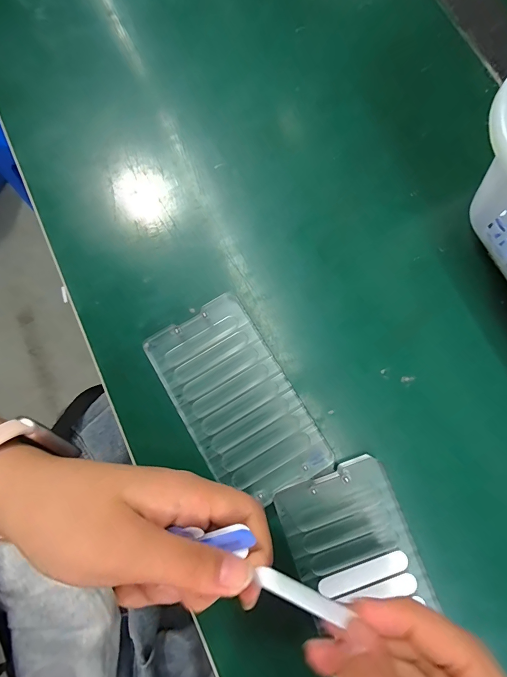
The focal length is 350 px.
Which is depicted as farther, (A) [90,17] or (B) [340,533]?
(A) [90,17]

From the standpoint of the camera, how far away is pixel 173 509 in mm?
156

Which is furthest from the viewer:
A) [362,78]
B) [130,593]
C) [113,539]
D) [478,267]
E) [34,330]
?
[34,330]

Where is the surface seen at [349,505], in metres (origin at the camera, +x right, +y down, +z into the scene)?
(0.055, 0.096, 0.200)

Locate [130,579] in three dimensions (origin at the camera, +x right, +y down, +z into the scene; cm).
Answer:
(-4.9, 9.5, 13.6)

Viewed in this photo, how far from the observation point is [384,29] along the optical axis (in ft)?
0.887

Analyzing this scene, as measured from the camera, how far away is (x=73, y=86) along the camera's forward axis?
0.272m

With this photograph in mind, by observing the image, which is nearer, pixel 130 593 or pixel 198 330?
pixel 130 593

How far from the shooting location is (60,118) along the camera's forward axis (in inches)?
10.28

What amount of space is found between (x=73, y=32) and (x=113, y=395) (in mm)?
295

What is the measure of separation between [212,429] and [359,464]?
0.091 metres

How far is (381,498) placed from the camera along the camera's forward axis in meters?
0.200

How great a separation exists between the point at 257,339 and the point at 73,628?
0.899 feet

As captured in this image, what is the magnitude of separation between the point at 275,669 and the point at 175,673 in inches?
8.34

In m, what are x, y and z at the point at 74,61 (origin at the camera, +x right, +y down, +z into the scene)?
(-0.142, -0.220, 0.274)

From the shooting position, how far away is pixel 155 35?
0.919ft

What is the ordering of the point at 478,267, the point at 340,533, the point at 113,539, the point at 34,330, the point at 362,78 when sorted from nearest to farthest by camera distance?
1. the point at 113,539
2. the point at 340,533
3. the point at 478,267
4. the point at 362,78
5. the point at 34,330

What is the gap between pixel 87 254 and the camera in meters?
0.249

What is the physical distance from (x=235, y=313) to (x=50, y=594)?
27.0 centimetres

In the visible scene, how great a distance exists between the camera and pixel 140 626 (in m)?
0.296

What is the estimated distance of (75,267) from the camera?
249mm

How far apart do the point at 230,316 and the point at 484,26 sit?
29.5 centimetres

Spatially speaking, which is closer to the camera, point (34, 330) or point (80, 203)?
point (80, 203)
